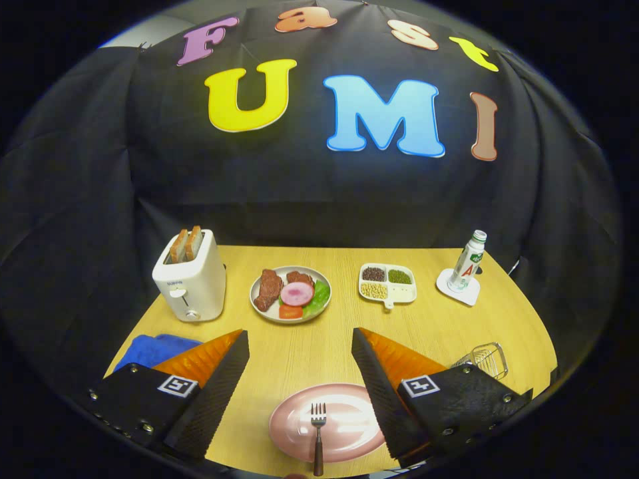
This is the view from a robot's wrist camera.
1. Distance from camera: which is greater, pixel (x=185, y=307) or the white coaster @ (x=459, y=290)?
Looks like the white coaster @ (x=459, y=290).
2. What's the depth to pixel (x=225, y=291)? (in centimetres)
Somewhere near 53.9 cm.
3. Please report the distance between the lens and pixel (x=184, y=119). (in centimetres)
Estimated at 50.2 cm.
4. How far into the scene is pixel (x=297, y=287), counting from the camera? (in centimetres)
Pixel (x=297, y=287) sits about 53.3 cm away.
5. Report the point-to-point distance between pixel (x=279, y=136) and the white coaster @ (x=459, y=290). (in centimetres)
Approximately 73.0 cm.
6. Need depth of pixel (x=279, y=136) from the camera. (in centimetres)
56.2 cm from the camera.
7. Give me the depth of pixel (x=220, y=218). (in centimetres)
Approximately 71.2 cm.
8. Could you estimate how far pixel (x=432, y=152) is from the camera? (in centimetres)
It's about 56.8 cm away.
